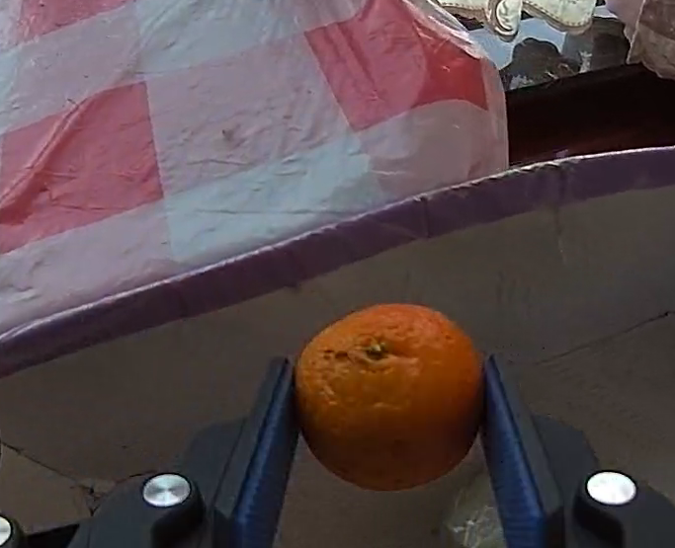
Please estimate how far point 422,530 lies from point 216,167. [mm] ~149 millimeters.
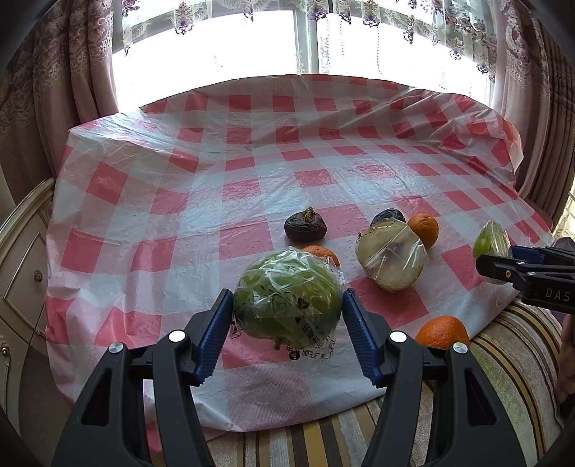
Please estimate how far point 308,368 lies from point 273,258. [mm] ~84 millimeters.
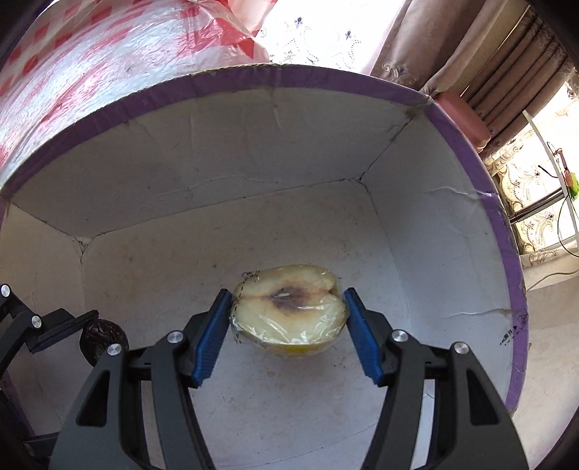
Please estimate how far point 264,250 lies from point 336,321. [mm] ~93 millimeters.
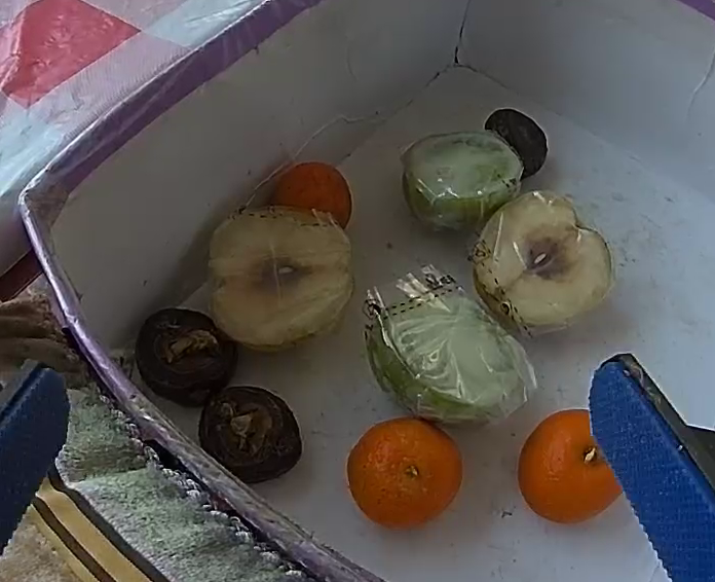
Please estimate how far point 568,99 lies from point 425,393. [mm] ~231 millimeters.
